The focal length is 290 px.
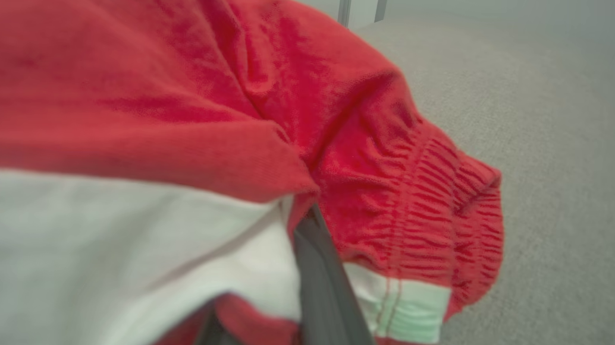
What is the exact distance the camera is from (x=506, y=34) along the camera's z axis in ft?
1.664

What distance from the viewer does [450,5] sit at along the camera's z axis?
0.829 m

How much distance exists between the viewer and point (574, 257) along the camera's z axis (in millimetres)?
180

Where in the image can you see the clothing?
[177, 104]

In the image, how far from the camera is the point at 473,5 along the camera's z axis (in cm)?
78.8

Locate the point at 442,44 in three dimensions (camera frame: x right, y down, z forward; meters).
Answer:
(0.209, -0.199, 0.456)

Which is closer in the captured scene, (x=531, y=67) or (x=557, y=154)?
(x=557, y=154)

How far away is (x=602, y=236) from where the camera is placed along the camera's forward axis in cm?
19.4

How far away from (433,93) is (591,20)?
2.151 ft

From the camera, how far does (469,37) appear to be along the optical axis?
0.490 m

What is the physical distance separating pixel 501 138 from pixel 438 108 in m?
0.063

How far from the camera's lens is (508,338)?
143 mm

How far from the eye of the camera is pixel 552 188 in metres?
0.222

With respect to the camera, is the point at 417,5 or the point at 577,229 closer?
the point at 577,229

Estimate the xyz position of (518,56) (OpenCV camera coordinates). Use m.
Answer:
(0.304, -0.167, 0.425)

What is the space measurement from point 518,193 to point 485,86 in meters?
0.178

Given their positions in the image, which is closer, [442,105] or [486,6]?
[442,105]

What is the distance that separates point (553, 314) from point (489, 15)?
34.22 inches

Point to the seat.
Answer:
(563, 164)
